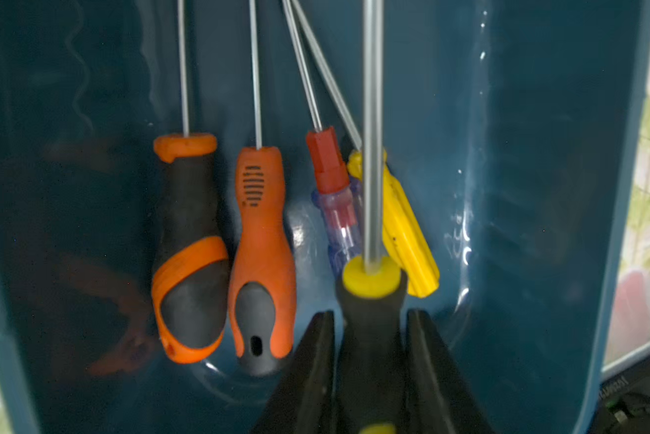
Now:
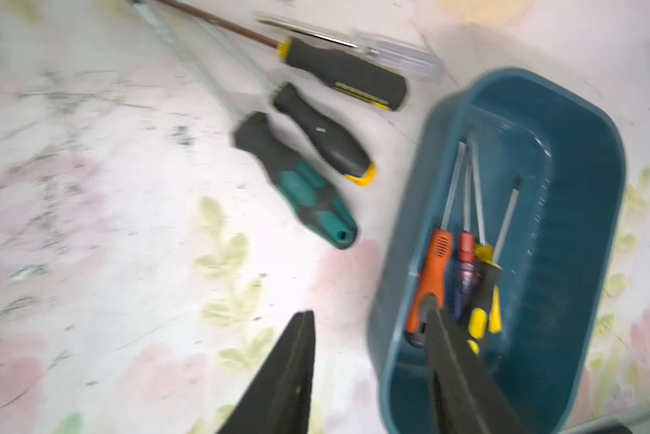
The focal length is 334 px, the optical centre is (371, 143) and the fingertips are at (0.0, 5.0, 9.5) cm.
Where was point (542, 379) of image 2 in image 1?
[533, 360]
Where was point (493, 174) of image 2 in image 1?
out of view
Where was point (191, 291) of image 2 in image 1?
out of view
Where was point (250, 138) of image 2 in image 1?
out of view
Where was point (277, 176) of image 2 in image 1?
out of view
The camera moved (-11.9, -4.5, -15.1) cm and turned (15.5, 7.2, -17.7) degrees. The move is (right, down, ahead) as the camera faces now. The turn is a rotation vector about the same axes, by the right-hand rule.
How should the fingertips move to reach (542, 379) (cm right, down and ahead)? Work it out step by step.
Match in image 1: (533, 360)
Lens distortion: small
With the camera's turn undone = (533, 360) rotated by (-15.5, -7.2, 17.7) degrees = (417, 551)
Disparity in y = 551 - 379 = 172 px
Pixels from centre = 551 - 143 = 408 px
Depth = (focal length * move down - pixels from centre * move ahead) / disparity = (334 * (-4.5) - 408 * (-15.1)) / 172 = (-1503 - (-6160.8)) / 172 = 4657.8 / 172 = 27.1 cm
Right of the camera: about 13.9 cm
Down from the camera: about 18.0 cm
Offset = (right, down, depth) - fingertips = (13.9, 18.0, 27.1) - (0.0, 5.0, 9.5) = (13.9, 13.0, 17.6) cm
Between the fingers? no
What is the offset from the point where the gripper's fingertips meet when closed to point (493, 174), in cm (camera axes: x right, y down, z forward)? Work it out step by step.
Match in image 1: out of view, so can't triangulate
Depth by eye: about 29.0 cm
Right of the camera: about 10.6 cm
Down from the camera: about 2.5 cm
Offset = (right, down, depth) - fingertips = (10.6, 2.5, 29.0) - (0.0, 5.0, 9.5) = (10.6, -2.5, 19.5) cm
Between the fingers? no
